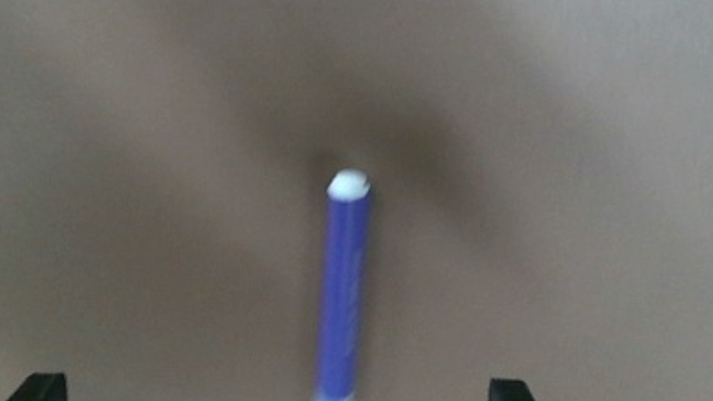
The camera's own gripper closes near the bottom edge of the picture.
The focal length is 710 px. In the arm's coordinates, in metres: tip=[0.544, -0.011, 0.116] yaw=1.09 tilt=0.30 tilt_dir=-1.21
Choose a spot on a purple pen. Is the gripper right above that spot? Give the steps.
Purple pen: at (349, 191)
Where the gripper would land: (357, 198)
Error right in the picture ≈ -0.004 m
Error up in the picture ≈ 0.003 m
Picture right, in the arm's axes = (cos(yaw), sin(yaw)) = (cos(1.09), sin(1.09)) = (0.462, 0.887)
Picture up, in the arm's axes = (-sin(yaw), cos(yaw)) = (-0.887, 0.462)
Move = error right × picture right + error up × picture up = -0.004 × (0.462, 0.887) + 0.003 × (-0.887, 0.462) = (-0.005, -0.002) m
New position = tip + move = (0.544, -0.011) + (-0.005, -0.002) = (0.539, -0.013) m
Distance to move = √((-0.005)² + (-0.002)²) = 0.005 m
Lined up (within 0.02 m)? 0.005 < 0.02, so yes
